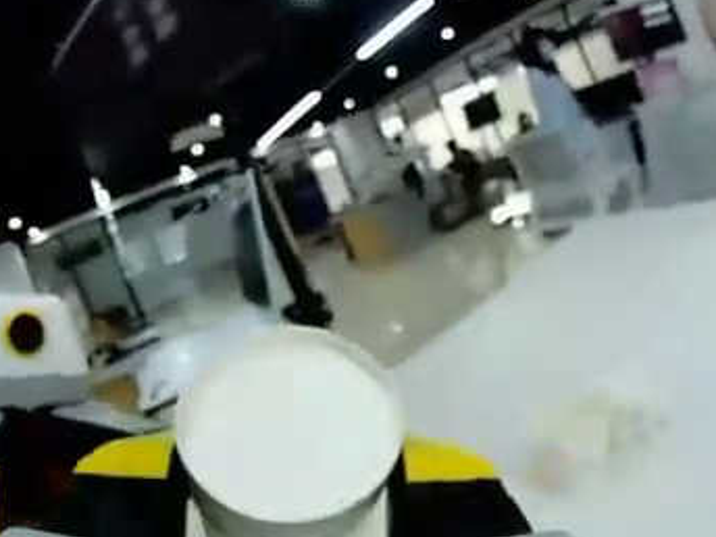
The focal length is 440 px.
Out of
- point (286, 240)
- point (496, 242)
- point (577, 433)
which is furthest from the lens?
point (496, 242)

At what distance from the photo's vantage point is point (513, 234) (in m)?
4.49

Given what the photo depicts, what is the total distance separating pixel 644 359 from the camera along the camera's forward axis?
0.46 metres

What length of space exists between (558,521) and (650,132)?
984 mm

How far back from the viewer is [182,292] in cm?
642.9

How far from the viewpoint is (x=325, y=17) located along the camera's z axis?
397.7 centimetres

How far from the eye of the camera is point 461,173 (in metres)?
5.73

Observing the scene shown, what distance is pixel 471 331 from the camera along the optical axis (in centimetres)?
78.7

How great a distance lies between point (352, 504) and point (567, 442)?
0.993 ft

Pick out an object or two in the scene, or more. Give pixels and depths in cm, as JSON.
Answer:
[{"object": "white green-printed cup", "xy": [288, 456], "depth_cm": 8.7}]

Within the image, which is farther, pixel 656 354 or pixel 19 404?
pixel 656 354

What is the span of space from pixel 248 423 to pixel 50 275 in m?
7.30

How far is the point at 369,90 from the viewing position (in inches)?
231.91

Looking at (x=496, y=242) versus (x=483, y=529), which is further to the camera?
(x=496, y=242)

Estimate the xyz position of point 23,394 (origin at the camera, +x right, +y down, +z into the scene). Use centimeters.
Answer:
(-17.2, 7.1, 17.7)

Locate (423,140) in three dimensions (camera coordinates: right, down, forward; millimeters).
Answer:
(942, -1744, 5913)

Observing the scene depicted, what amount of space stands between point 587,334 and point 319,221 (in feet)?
19.20

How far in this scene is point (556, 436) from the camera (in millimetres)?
321
